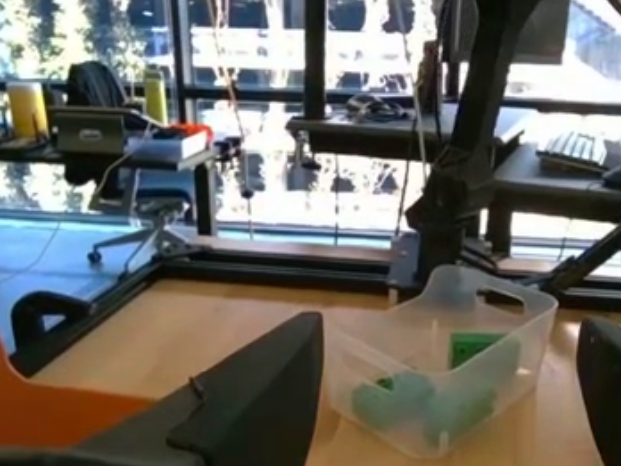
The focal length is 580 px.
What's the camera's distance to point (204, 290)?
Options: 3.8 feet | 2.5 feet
2.5 feet
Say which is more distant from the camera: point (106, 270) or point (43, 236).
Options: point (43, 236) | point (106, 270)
point (43, 236)
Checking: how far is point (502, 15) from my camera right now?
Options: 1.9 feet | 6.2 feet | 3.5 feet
1.9 feet
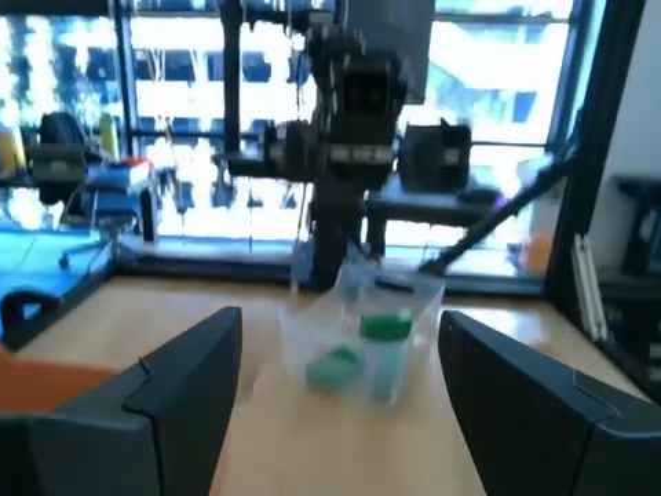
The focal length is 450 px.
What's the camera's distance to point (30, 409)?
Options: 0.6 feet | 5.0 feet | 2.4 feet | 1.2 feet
1.2 feet
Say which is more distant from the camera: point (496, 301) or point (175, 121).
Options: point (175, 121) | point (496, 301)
point (175, 121)
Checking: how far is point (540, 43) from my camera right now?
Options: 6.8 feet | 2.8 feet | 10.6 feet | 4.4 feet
10.6 feet
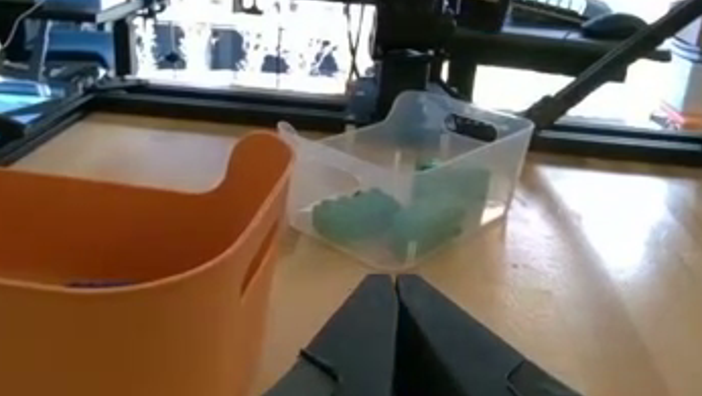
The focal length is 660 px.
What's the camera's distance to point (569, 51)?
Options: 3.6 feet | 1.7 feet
3.6 feet
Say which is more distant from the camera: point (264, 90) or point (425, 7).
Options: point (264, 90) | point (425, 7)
point (264, 90)
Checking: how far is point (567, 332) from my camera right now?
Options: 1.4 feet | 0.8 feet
1.4 feet
